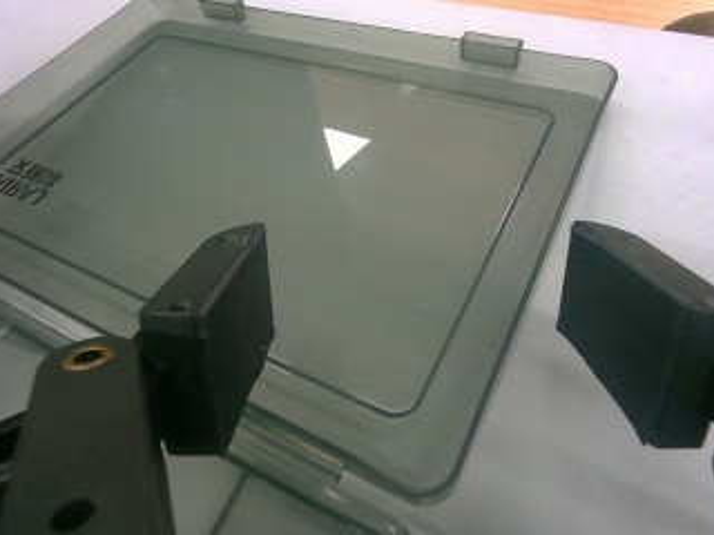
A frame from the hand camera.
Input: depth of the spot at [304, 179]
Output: Roughly 6.5in.
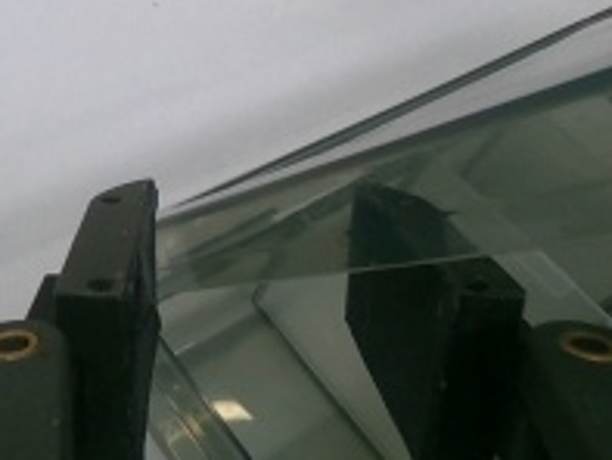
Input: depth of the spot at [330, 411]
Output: Roughly 7.1in.
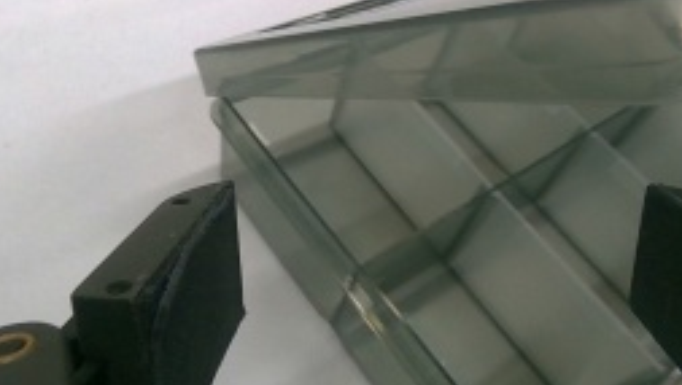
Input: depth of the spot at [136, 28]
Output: Roughly 8.9in.
